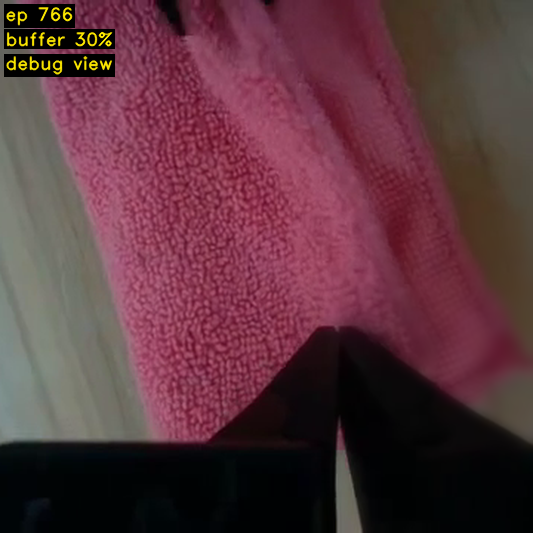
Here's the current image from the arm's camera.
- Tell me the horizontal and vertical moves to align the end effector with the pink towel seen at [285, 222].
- You'd go 14 millimetres to the left and 25 millimetres up.
